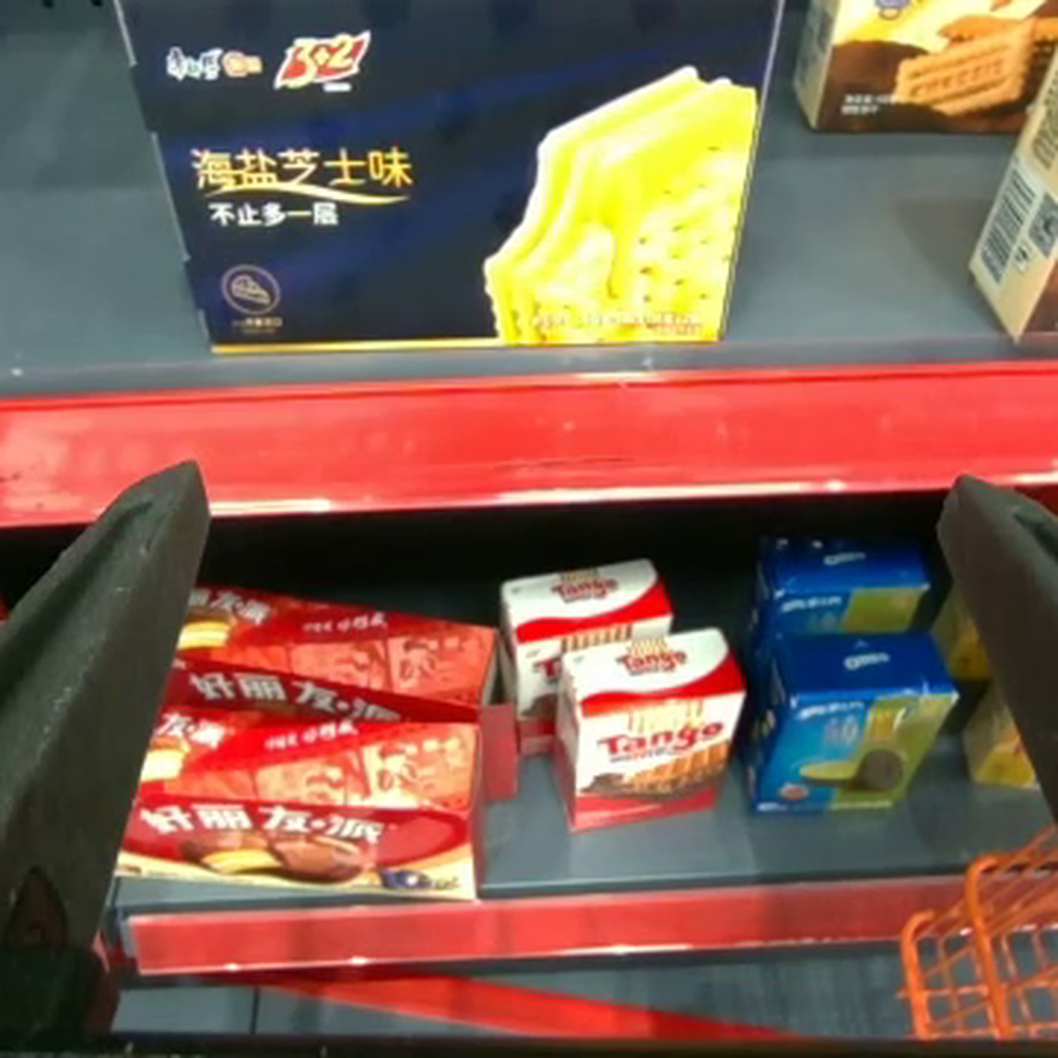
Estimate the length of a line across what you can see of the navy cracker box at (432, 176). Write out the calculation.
Real size: about 16.5 cm
Edges: (168, 176), (747, 176)
Apparent size = 747 - 168 = 579 px
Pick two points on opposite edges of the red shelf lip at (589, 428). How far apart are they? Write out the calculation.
Real size: about 4.5 cm
Edges: (587, 373), (592, 499)
Apparent size = sqrt((592 - 587)^2 + (499 - 373)^2) = 126 px
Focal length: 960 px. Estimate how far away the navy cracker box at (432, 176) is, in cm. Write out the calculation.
Depth = focal length * real size / apparent size = 960 * 16.5 / 579 = 27.4 cm
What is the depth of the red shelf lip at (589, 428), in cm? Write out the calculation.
Depth = focal length * real size / apparent size = 960 * 4.5 / 126 = 34.3 cm
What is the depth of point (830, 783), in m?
0.563
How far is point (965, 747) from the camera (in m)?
0.606
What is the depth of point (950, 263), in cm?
36.0
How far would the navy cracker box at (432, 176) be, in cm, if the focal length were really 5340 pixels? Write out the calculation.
Depth = focal length * real size / apparent size = 5340 * 16.5 / 579 = 152.2 cm
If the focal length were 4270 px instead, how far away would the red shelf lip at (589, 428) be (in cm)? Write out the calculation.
Depth = focal length * real size / apparent size = 4270 * 4.5 / 126 = 152.5 cm
